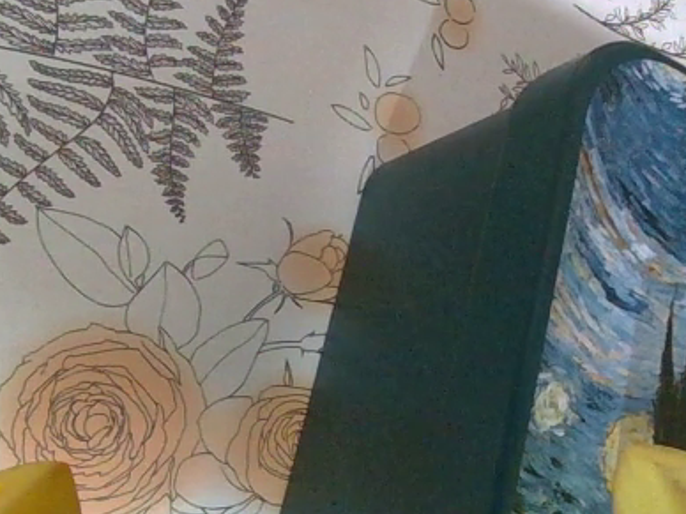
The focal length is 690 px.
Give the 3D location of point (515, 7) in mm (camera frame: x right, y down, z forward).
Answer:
(48, -70, 191)

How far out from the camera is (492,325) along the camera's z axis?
0.320 ft

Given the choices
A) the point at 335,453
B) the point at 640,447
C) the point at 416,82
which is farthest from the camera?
the point at 416,82

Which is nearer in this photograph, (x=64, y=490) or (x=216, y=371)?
(x=64, y=490)

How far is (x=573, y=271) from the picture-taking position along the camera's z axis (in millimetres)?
94

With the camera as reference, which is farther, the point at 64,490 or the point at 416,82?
the point at 416,82

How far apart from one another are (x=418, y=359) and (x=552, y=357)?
0.028 metres

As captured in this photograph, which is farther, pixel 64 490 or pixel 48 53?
pixel 48 53

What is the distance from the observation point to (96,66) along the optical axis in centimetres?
14.3

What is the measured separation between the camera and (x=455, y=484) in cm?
9.4

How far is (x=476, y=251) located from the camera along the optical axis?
0.108m

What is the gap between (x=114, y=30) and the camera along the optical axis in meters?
0.145

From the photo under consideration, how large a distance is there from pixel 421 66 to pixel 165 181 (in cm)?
7.3

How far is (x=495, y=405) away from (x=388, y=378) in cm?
3.3

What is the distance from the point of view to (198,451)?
0.476 ft

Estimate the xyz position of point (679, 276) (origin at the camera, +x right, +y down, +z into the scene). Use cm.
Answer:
(5.0, 0.3, 10.2)

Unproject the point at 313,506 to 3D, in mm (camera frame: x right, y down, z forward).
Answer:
(-6, 48, 135)

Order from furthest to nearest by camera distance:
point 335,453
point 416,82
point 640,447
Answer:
point 416,82 > point 335,453 > point 640,447

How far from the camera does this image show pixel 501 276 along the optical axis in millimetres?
99

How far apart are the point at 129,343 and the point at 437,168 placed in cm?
7.2

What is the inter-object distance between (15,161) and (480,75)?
117 mm

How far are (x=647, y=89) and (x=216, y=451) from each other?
0.108 metres

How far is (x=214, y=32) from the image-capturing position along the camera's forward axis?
0.154m
